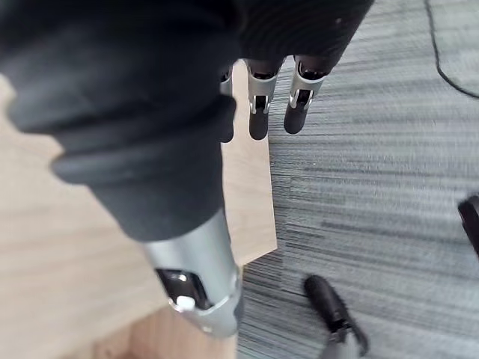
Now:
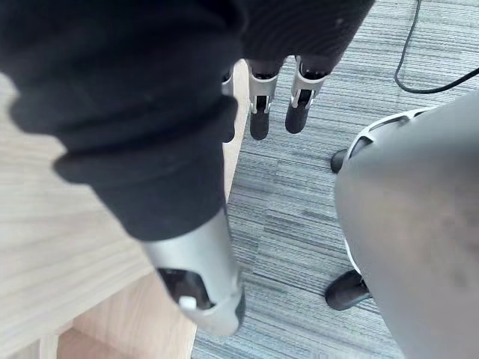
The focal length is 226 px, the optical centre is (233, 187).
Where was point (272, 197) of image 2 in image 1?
[289, 212]
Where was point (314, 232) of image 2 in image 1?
[336, 243]
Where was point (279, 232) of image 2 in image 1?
[301, 245]
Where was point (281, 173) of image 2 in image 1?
[296, 189]
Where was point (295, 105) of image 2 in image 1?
on the gripper
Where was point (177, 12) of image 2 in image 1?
on the gripper
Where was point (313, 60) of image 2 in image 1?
on the gripper
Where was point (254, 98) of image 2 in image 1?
on the gripper
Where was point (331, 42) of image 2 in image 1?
on the gripper
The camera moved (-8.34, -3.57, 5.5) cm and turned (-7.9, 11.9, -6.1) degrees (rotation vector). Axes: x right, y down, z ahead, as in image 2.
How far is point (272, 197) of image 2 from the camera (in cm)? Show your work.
Match in image 1: (289, 212)
Lens distortion: small
With the camera's turn undone = (289, 212) rotated by (7.9, -11.9, 6.1) degrees = (240, 184)
Shift in x = 240 - 272 = -32 px
Pixels from centre = 240 - 233 = 7 px
Depth = (focal length · move right - pixels from centre · move ahead) / shift = (226 · (-8.34) - 7 · 5.5) / (-32) = (-1884.84 - 38.5) / (-32) = -1923.34 / (-32) = 60.1 cm
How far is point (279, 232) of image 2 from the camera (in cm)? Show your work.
Match in image 1: (301, 245)
Lens distortion: small
With the camera's turn undone = (301, 245) rotated by (7.9, -11.9, 6.1) degrees = (247, 215)
Shift in x = 247 - 279 = -32 px
Pixels from centre = 247 - 233 = 14 px
Depth = (focal length · move right - pixels from centre · move ahead) / shift = (226 · (-8.34) - 14 · 5.5) / (-32) = (-1884.84 - 77) / (-32) = -1961.84 / (-32) = 61.3 cm
